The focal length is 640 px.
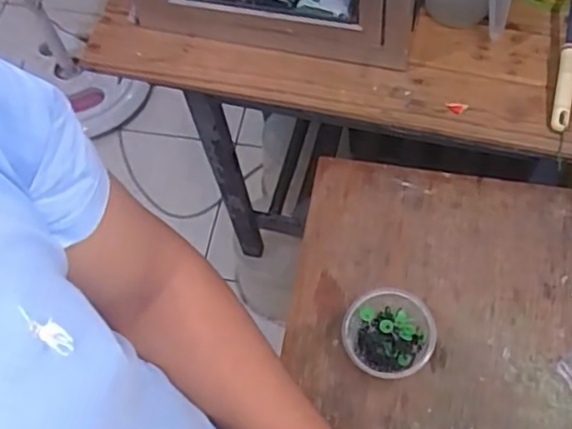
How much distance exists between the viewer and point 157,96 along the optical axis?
5.733ft

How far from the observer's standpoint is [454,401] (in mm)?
713

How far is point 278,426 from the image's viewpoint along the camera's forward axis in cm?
49.0

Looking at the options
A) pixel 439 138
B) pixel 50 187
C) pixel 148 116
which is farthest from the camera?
pixel 148 116

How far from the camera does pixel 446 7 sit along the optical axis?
858 millimetres

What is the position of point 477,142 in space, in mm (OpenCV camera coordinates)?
(243, -91, 796)

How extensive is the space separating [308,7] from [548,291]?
460mm

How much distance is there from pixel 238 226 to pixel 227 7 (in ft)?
1.764

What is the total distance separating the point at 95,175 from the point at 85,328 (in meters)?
0.090

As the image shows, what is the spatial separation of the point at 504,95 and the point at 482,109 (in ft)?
0.130

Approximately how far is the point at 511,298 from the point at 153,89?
4.057 feet

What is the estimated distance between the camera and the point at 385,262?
802 millimetres

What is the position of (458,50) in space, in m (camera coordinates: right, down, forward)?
(0.233, -0.222, 0.855)

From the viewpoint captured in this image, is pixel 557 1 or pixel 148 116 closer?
pixel 557 1

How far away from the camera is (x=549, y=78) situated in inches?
31.65

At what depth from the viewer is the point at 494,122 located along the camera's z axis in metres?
0.787

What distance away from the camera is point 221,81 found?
0.842 metres

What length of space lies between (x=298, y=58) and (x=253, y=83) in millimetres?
70

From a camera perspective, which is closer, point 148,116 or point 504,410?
point 504,410

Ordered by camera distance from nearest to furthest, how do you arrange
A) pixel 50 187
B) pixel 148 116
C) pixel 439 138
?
1. pixel 50 187
2. pixel 439 138
3. pixel 148 116

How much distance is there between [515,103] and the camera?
79.8cm

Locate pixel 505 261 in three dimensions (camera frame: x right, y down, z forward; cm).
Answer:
(27.7, 5.9, 78.2)

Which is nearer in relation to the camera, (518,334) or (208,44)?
(518,334)
